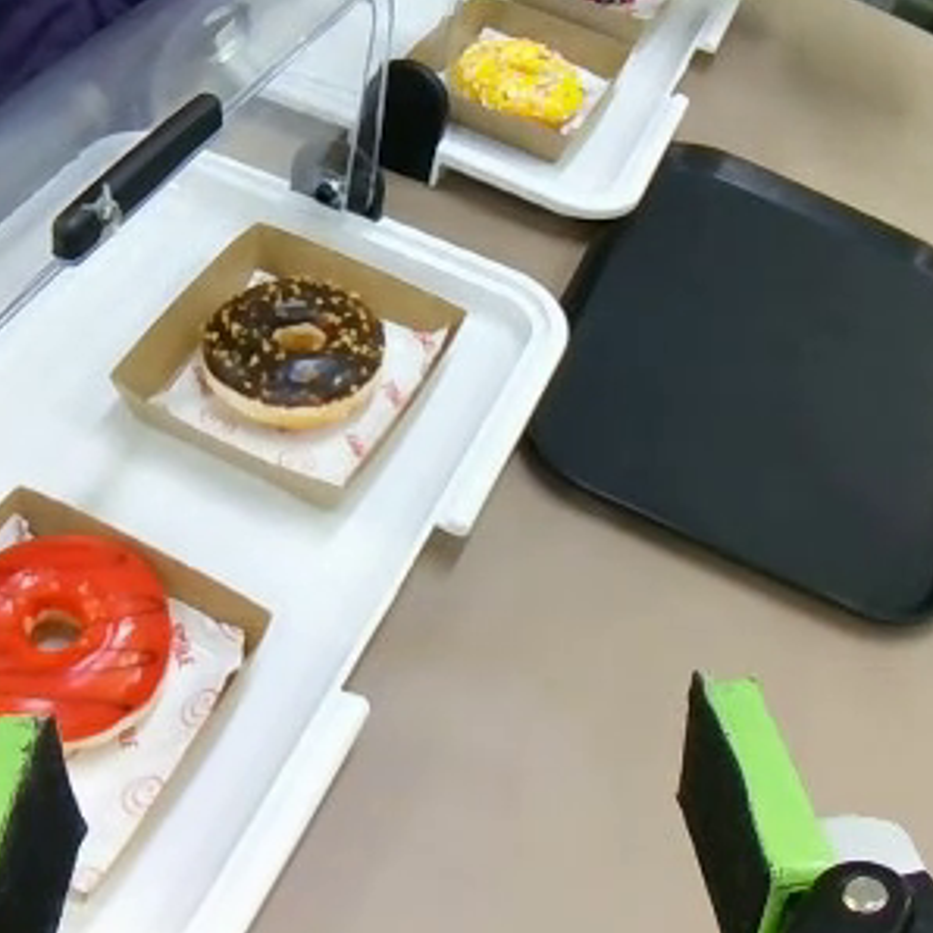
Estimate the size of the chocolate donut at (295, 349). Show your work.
Physical size ≈ 9.1 cm
Edges: (201, 353), (383, 353)
Size in pixels = 383 - 201 = 182 px
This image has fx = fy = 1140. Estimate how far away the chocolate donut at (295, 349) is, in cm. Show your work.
Depth = focal length · physical size / size in pixels = 1140 · 9.1 / 182 = 57.0 cm
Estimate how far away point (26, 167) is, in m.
0.40
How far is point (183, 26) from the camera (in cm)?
48.3
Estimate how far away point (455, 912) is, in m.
0.41
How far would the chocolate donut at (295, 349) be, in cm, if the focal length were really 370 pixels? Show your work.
Depth = focal length · physical size / size in pixels = 370 · 9.1 / 182 = 18.5 cm
